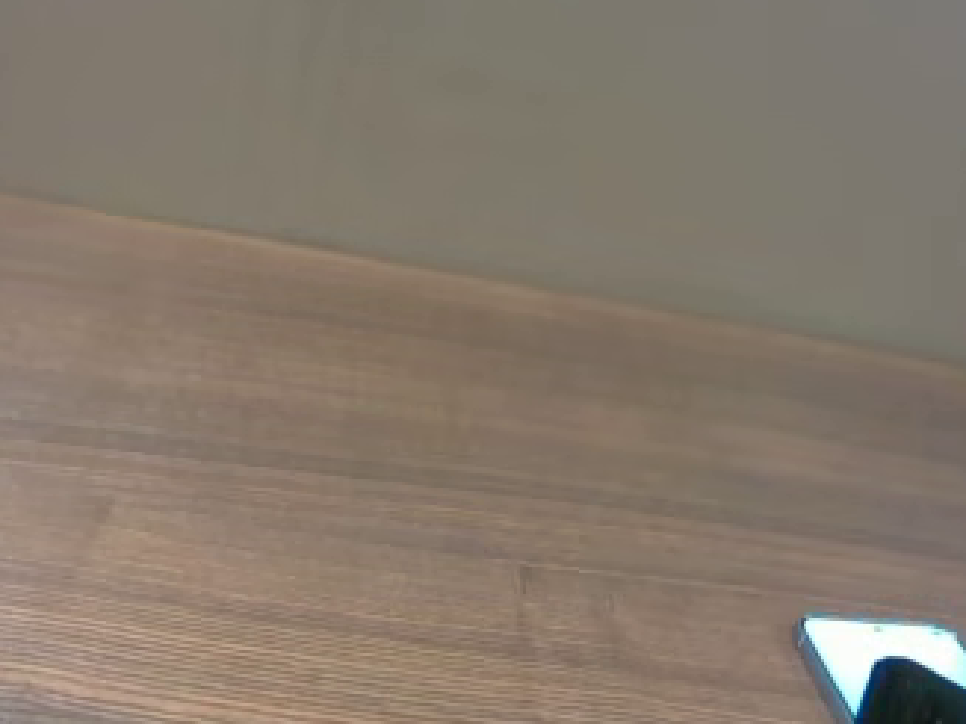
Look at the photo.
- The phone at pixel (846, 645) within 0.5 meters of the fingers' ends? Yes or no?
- yes
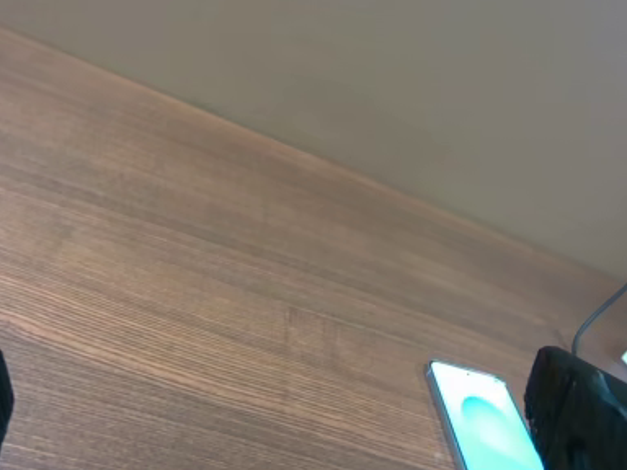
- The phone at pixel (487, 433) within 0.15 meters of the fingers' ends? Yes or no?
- no
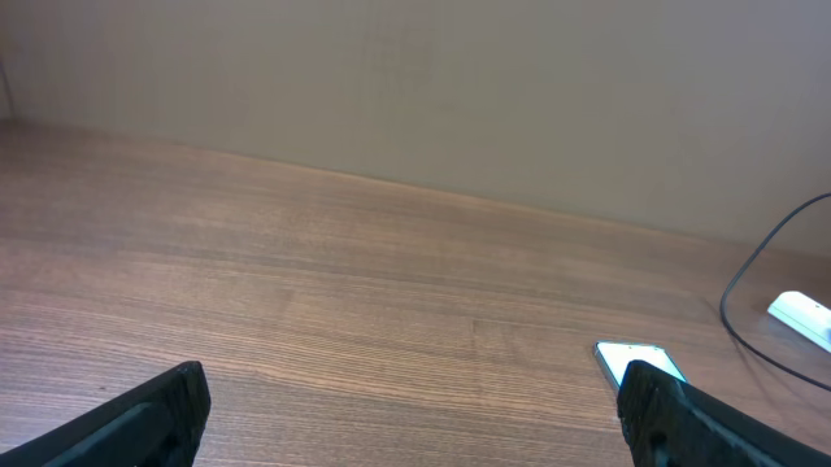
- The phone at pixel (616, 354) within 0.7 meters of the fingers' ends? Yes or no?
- yes
